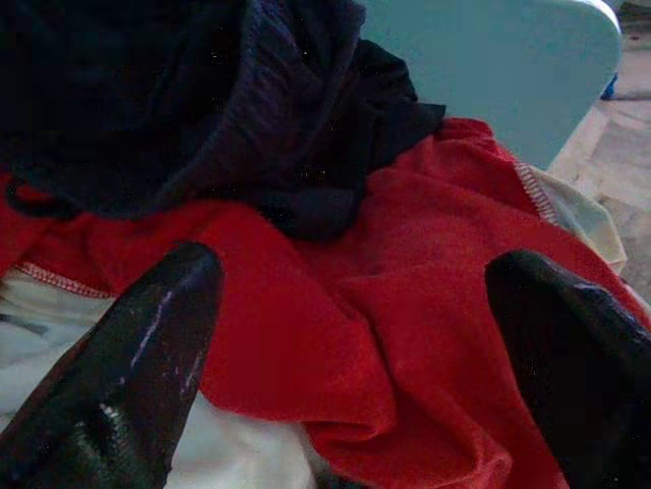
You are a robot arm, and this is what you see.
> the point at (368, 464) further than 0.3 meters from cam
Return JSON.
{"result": false}
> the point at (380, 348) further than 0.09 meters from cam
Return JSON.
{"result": true}
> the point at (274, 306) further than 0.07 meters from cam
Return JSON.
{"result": true}
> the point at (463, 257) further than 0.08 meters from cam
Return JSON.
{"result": true}
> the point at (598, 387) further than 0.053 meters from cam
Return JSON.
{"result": true}
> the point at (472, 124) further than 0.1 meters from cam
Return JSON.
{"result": true}
